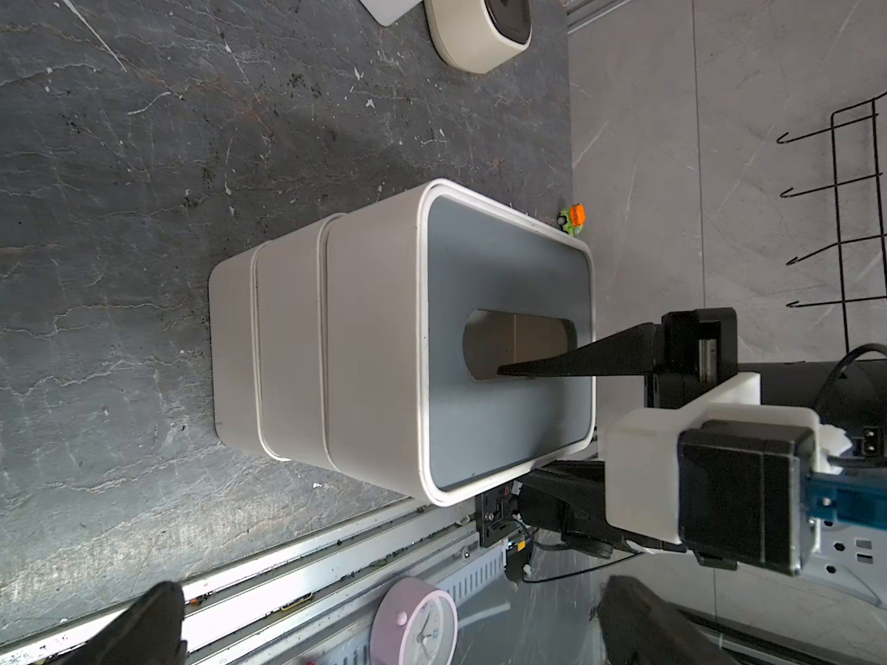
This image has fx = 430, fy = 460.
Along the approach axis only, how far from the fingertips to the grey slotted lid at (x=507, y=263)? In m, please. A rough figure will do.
~0.14 metres
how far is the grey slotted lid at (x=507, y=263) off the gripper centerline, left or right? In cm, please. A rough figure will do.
5 centimetres right
